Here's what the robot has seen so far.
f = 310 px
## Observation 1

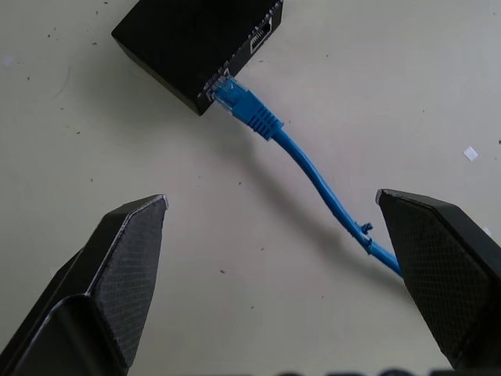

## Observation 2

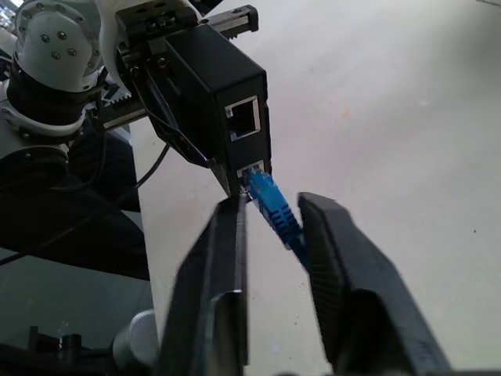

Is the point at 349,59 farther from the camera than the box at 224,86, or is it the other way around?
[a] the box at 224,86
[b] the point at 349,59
b

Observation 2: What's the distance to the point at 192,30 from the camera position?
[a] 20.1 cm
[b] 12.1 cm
b

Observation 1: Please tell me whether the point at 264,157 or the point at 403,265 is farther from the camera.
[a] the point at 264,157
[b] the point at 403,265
a

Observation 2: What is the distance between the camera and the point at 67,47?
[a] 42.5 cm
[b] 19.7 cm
b

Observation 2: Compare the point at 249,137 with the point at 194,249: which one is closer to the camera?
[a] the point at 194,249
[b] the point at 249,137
a

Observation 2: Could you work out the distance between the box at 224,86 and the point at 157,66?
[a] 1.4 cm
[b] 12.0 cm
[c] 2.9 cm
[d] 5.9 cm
d

